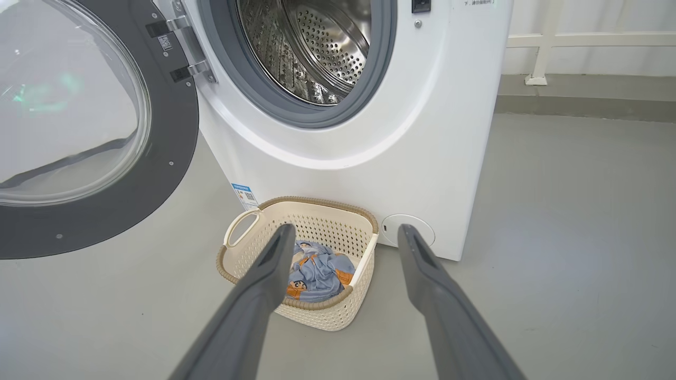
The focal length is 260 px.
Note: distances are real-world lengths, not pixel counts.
The point at (490,155) and the point at (535,292) sit about 17.2 inches from each other.
The camera's distance to the point at (490,155) is greater than its distance to the point at (264,292) by 27.5 inches.
The camera depth at the point at (555,258) is 19.5 inches.
In camera coordinates, the point at (88,92) has a depth of 14.3 inches.
The depth of the point at (184,120) is 17.9 inches.
The distance from the camera to the point at (268,137) is 20.6 inches.
Taking depth into account, the point at (88,92) and the point at (268,137) are 10.9 inches apart.
